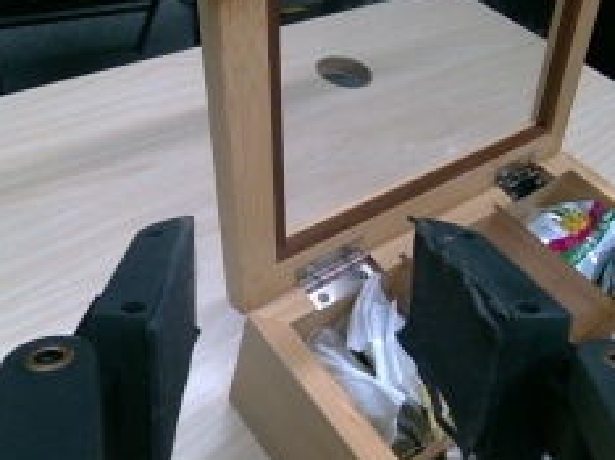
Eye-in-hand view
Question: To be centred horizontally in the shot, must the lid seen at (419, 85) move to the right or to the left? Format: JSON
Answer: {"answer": "left"}

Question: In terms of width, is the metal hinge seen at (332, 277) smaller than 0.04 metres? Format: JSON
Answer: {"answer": true}

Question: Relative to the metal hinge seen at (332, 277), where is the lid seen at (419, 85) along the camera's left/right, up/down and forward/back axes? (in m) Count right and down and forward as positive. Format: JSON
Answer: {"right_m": 0.037, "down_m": -0.083, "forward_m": -0.002}

